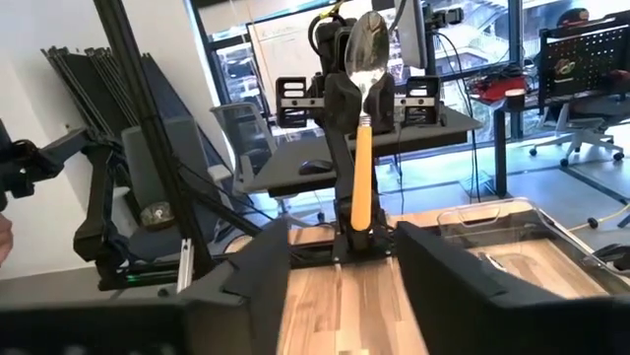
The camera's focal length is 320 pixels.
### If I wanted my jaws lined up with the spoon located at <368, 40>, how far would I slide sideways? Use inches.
right: 1.2

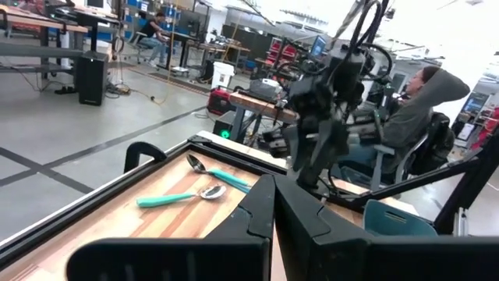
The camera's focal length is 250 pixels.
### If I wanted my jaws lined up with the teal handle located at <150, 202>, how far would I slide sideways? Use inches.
left: 8.1

